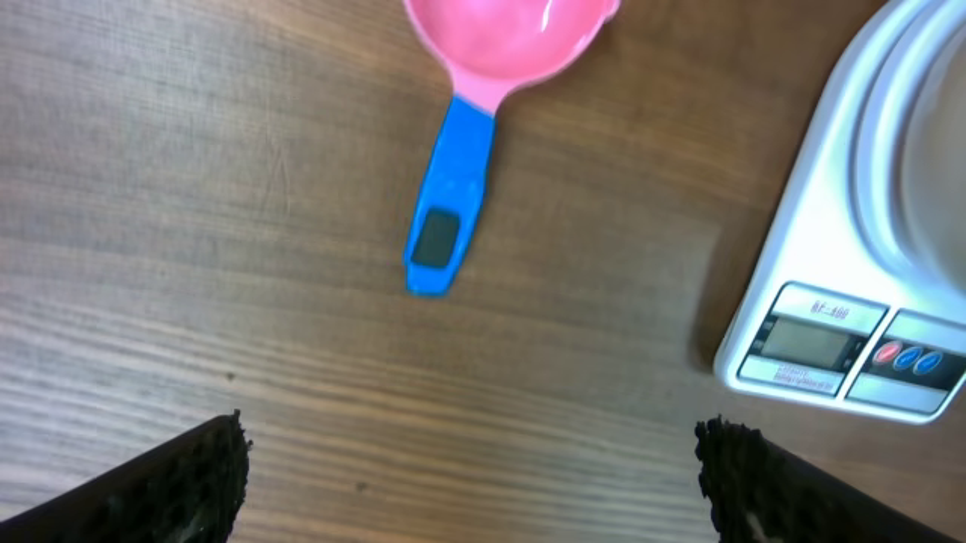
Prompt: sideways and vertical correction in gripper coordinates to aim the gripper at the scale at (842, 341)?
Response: Right by 18.2 cm, down by 6.7 cm.

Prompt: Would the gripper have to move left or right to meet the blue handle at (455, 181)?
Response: Left.

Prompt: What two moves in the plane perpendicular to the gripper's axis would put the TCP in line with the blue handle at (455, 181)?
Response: Left by 1.1 cm, up by 2.0 cm.

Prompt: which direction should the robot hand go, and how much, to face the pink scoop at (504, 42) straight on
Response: Right by 0.9 cm, up by 6.9 cm.

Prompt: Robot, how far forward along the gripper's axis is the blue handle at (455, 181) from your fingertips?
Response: ~11.5 cm.

